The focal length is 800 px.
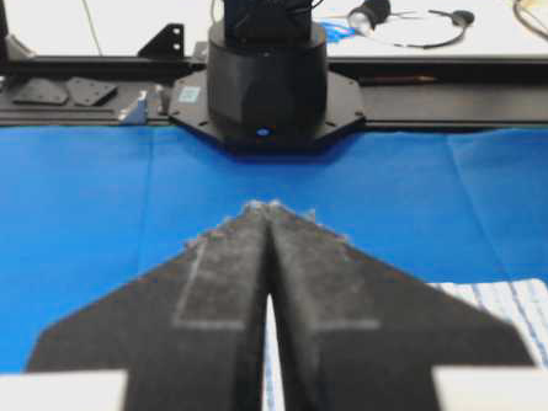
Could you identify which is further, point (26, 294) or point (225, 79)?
point (225, 79)

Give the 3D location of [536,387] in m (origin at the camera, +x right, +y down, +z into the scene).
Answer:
(0.025, 0.018, 0.078)

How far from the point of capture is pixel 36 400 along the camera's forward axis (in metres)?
0.08

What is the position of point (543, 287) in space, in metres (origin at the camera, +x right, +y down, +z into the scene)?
(0.201, 0.061, 0.604)

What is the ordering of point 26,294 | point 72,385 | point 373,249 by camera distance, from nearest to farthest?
point 72,385 < point 373,249 < point 26,294

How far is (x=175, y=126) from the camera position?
81.5 centimetres

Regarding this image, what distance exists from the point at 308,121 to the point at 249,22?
11.7 centimetres

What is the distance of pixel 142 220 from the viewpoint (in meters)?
0.67

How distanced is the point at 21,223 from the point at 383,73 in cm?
45.9

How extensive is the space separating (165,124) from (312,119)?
15.0 centimetres

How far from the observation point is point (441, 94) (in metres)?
0.89

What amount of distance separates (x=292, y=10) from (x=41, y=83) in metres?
0.33

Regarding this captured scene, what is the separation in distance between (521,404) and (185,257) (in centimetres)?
6.0

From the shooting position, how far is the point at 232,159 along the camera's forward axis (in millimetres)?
760

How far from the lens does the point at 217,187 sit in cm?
71.5

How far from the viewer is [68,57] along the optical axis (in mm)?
921

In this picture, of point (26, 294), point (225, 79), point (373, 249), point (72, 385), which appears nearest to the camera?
point (72, 385)

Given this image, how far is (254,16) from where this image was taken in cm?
72.5

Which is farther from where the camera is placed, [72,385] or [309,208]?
[309,208]

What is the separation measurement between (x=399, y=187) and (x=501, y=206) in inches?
3.51

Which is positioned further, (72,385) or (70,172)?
(70,172)

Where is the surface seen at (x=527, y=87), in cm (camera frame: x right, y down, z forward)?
(28.5, -13.3, 90.8)

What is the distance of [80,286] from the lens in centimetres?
10.3
